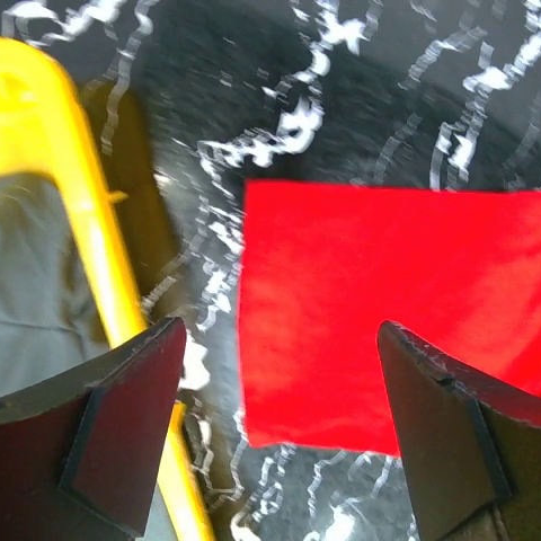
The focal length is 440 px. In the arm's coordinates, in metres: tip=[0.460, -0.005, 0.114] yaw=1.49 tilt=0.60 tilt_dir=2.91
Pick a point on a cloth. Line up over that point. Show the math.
Cloth: at (524, 282)
Spot straight below the gripper: (264, 260)
Gap right in the picture: about 0.156 m
Gap up in the picture: about -0.014 m
Picture right, in the arm's axes = (cos(yaw), sin(yaw)) = (cos(1.49), sin(1.49)) = (0.081, 0.997)
Picture up, in the arm's axes = (-sin(yaw), cos(yaw)) = (-0.997, 0.081)
Move = gap right * picture right + gap up * picture up = 0.156 * (0.081, 0.997) + (-0.014) * (-0.997, 0.081) = (0.027, 0.154) m
Target = tip + move = (0.460, -0.005) + (0.027, 0.154) = (0.487, 0.149) m
Length of the move = sqrt(0.027^2 + 0.154^2) = 0.156 m
Lined up already (within 0.02 m)? 0.156 >= 0.02, so no
